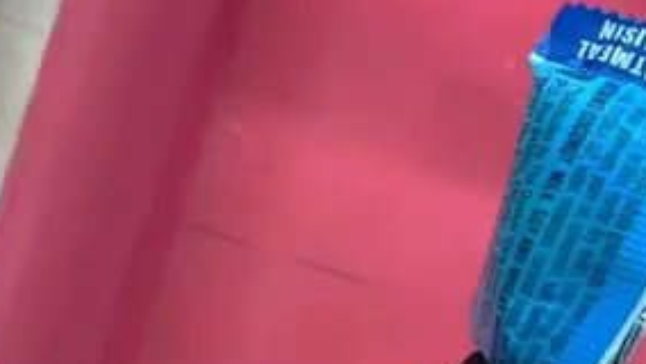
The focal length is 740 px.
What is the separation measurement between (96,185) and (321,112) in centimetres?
5.1

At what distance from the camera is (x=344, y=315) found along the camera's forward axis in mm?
168

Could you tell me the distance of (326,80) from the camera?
0.572 ft

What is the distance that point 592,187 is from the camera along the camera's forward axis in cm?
8.2

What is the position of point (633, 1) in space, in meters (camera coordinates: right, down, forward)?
(0.075, -0.045, 0.173)

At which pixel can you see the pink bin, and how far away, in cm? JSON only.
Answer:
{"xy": [274, 260], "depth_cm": 17.1}

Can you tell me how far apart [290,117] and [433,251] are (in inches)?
1.74

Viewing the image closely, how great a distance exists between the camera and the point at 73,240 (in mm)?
174

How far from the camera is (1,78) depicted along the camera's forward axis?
184 millimetres

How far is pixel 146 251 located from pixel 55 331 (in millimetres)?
26

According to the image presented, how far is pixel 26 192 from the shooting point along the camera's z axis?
17.8 cm

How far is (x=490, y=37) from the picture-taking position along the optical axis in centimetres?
17.3

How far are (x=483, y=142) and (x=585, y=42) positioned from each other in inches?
3.23

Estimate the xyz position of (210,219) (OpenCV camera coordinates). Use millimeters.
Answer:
(-24, 9, 173)

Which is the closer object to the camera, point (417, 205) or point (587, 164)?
point (587, 164)

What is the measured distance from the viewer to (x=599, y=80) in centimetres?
8.6

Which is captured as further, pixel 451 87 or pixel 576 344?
pixel 451 87
